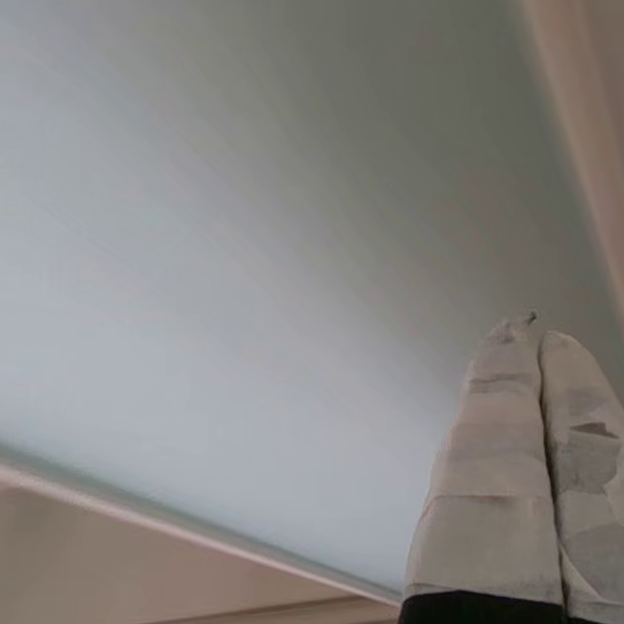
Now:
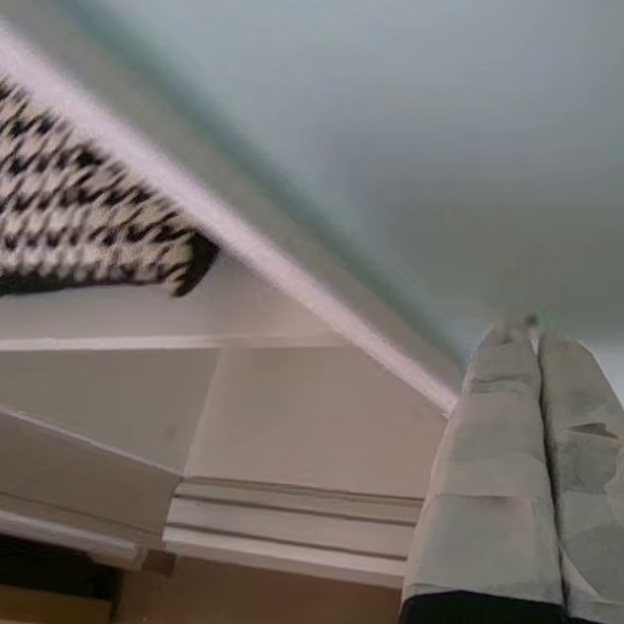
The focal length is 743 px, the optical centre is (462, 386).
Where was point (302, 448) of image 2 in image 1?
[81, 592]
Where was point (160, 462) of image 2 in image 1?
out of view
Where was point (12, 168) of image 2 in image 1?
out of view
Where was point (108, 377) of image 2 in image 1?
out of view
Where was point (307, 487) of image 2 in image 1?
out of view
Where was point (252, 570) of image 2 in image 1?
out of view
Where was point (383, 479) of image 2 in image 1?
[165, 605]
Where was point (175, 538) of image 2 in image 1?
out of view
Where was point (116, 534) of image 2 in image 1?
out of view
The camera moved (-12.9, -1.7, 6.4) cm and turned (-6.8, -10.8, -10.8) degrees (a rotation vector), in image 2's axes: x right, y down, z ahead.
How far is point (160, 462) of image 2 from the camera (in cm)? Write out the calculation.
Match in image 1: out of view, so can't triangulate
Depth ≈ 106.3 cm
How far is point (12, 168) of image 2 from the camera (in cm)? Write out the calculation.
Match in image 1: out of view, so can't triangulate
Depth ≈ 45.7 cm
